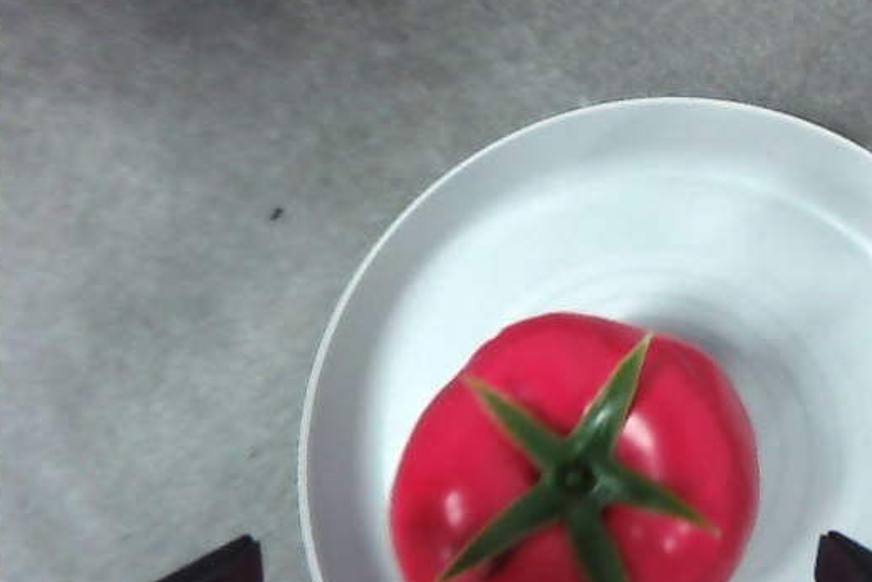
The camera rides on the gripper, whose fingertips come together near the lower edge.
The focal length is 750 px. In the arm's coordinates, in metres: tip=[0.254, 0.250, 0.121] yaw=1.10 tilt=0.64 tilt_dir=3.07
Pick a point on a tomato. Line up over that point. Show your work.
Tomato: pixel (576, 493)
Spot straight below the gripper: (572, 556)
Error right in the picture ~ 0.001 m
Error up in the picture ~ 0.012 m
Picture right, in the arm's axes = (cos(yaw), sin(yaw)) = (cos(1.10), sin(1.10)) = (0.454, 0.891)
Picture up, in the arm's axes = (-sin(yaw), cos(yaw)) = (-0.891, 0.454)
Move = error right * picture right + error up * picture up = 0.001 * (0.454, 0.891) + 0.012 * (-0.891, 0.454) = (-0.010, 0.006) m
Target = tip + move = (0.254, 0.250) + (-0.010, 0.006) = (0.244, 0.256) m
Distance to move = sqrt((-0.010)**2 + 0.006**2) = 0.012 m
Already lined up (within 0.02 m)? 0.012 < 0.02, so yes
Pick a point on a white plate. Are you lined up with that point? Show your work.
White plate: pixel (829, 279)
Spot straight below the gripper: (572, 556)
Error right in the picture ~ 0.055 m
Error up in the picture ~ 0.071 m
Picture right, in the arm's axes = (cos(yaw), sin(yaw)) = (cos(1.10), sin(1.10)) = (0.454, 0.891)
Picture up, in the arm's axes = (-sin(yaw), cos(yaw)) = (-0.891, 0.454)
Move = error right * picture right + error up * picture up = 0.055 * (0.454, 0.891) + 0.071 * (-0.891, 0.454) = (-0.038, 0.081) m
Target = tip + move = (0.254, 0.250) + (-0.038, 0.081) = (0.216, 0.331) m
Distance to move = sqrt((-0.038)**2 + 0.081**2) = 0.089 m
Lined up (within 0.02 m)? 0.089 >= 0.02, so no
